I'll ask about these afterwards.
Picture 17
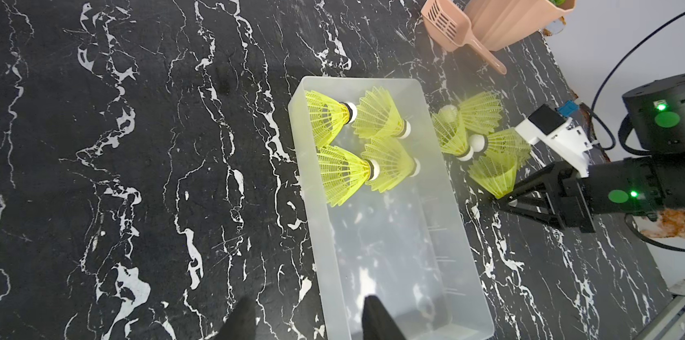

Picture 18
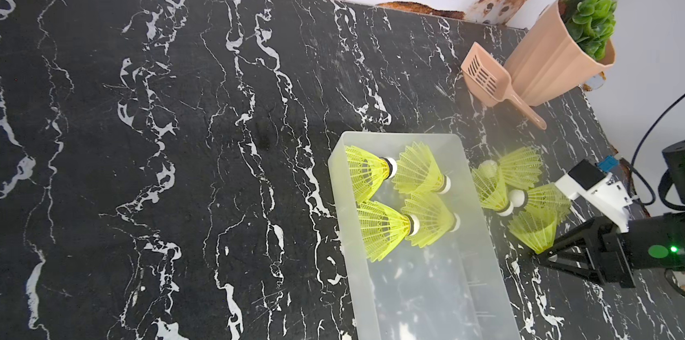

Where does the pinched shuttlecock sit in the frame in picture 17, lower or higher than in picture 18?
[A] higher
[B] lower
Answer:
[A]
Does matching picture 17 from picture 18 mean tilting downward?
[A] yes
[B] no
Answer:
[A]
